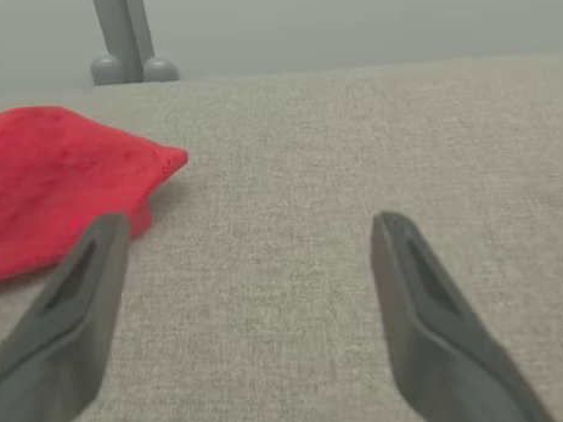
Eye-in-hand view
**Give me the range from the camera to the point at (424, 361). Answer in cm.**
8.2

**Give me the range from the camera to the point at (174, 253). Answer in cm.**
23.8

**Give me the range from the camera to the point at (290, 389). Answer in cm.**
18.8

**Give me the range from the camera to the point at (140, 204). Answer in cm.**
24.2

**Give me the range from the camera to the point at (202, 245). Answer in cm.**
24.1

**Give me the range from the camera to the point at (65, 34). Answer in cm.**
67.0

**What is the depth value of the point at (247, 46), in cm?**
66.1

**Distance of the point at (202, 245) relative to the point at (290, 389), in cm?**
7.5

